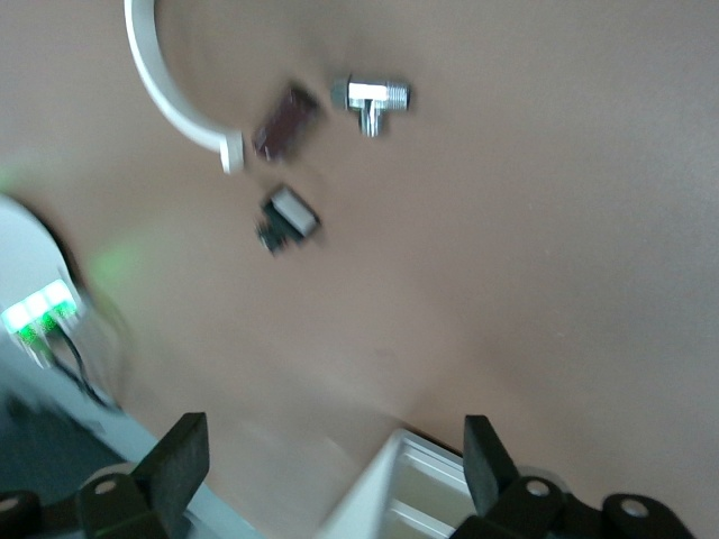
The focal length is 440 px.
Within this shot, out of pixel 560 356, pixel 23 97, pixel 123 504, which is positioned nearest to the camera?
pixel 123 504

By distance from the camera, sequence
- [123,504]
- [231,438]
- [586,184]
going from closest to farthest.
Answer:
[123,504]
[586,184]
[231,438]

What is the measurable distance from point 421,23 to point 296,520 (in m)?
0.744

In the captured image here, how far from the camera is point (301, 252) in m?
0.435

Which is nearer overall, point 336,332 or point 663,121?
point 663,121

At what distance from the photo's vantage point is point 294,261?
44.3cm

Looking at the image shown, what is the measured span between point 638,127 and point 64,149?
536 mm

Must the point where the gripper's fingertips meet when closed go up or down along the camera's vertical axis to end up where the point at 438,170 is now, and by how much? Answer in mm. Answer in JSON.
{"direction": "up", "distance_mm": 146}

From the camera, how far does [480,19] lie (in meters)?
0.288

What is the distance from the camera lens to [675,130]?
0.285 m

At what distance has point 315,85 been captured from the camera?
34.5cm

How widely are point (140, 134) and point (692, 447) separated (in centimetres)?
60.9

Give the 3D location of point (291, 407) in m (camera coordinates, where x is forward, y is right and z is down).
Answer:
(0.570, -0.094, 0.174)

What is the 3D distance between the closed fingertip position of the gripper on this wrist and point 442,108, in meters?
0.255

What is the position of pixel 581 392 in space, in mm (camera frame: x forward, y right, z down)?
(417, 211, 114)

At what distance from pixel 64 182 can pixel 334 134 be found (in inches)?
13.37

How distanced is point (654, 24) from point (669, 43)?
0.015 metres

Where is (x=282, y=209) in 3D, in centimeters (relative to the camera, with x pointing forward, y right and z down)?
(38.8, -7.2, -5.8)

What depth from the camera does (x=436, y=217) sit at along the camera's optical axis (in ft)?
1.216

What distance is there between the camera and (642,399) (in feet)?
1.311

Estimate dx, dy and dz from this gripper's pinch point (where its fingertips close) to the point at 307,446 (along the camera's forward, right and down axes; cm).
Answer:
(44.2, -6.8, 17.8)

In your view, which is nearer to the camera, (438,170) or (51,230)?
(438,170)

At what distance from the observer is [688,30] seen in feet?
0.848

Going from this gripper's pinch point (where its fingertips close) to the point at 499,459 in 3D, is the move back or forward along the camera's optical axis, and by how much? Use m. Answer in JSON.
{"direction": "back", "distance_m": 0.044}

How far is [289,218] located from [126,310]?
1.074 ft

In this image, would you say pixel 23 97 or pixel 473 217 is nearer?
pixel 473 217

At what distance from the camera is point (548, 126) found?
30.7 cm
